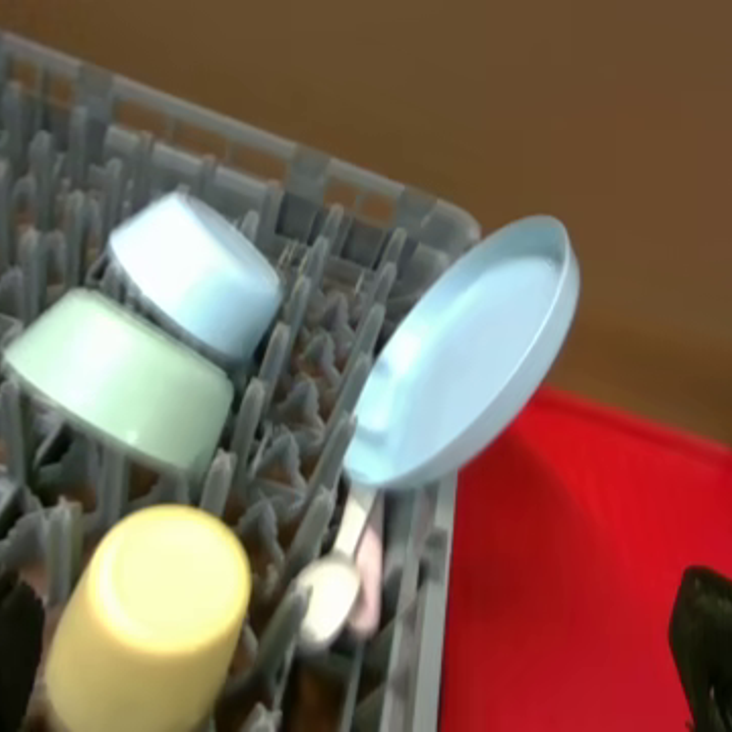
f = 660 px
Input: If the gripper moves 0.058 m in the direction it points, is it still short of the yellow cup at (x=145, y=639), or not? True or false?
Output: True.
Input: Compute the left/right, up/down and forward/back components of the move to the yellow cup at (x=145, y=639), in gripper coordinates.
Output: 6.8 cm to the left, then 10.1 cm down, then 8.2 cm forward.
